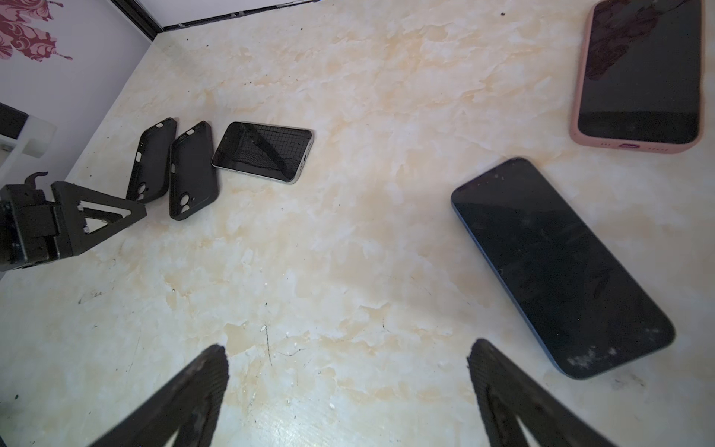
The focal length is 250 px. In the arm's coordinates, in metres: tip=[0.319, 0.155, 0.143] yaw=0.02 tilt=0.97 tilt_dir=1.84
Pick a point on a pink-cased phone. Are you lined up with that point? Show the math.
Pink-cased phone: pixel (587, 140)
Where the gripper would land if lowered vertically: (397, 348)
Offset right in the image ≈ 0.172 m
Offset up in the image ≈ 0.144 m
Image right, in the arm's axes = (cos(yaw), sin(yaw)) = (cos(0.02), sin(0.02)) = (1.000, 0.020)
Image up, in the arm's axes = (-sin(yaw), cos(yaw)) = (-0.020, 1.000)
Move = offset right · image right + offset up · image up = 0.172 · (1.000, 0.020) + 0.144 · (-0.020, 1.000) = (0.169, 0.147) m
Goal = tip + move = (0.319, 0.155) + (0.169, 0.147) = (0.488, 0.302) m
Distance to move = √(0.169² + 0.147²) = 0.224 m
Lined up (within 0.02 m)? 0.224 ≥ 0.02, so no
